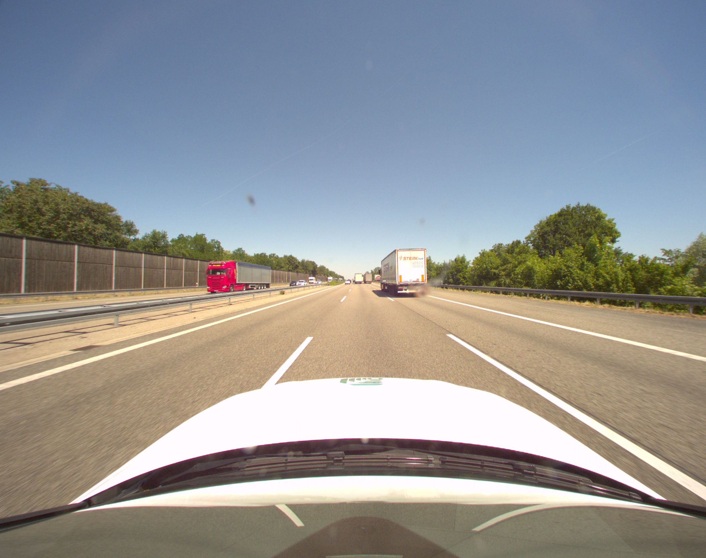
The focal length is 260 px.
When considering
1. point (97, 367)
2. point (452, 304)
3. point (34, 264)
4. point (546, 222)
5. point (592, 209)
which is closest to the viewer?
point (97, 367)

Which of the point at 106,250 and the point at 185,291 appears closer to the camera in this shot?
the point at 106,250

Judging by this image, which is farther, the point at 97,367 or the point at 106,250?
the point at 106,250

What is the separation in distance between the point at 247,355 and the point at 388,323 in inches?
192

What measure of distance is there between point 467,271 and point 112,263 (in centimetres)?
4843

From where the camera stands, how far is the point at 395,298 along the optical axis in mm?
20678

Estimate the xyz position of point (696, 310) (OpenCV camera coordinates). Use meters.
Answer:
(16.11, 1.55, 12.56)

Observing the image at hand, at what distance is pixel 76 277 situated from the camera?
26.3m

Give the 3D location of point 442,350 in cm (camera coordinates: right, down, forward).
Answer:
(176, 149, 548)

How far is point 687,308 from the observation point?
42.2 ft

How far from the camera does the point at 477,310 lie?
493 inches

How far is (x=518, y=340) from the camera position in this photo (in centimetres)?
632

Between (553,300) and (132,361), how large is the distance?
2143 cm

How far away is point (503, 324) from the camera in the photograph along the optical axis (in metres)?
8.61

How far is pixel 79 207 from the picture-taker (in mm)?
28342

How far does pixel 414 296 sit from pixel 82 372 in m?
21.9

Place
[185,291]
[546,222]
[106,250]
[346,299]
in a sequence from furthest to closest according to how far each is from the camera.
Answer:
[546,222], [185,291], [106,250], [346,299]

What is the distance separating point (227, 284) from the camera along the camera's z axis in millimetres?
32824

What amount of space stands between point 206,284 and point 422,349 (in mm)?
52194

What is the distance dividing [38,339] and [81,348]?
2.15 metres

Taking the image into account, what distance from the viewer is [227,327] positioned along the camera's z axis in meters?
8.67

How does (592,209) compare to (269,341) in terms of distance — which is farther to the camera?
(592,209)

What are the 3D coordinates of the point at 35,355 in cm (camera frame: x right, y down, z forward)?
(-675, 161, 553)
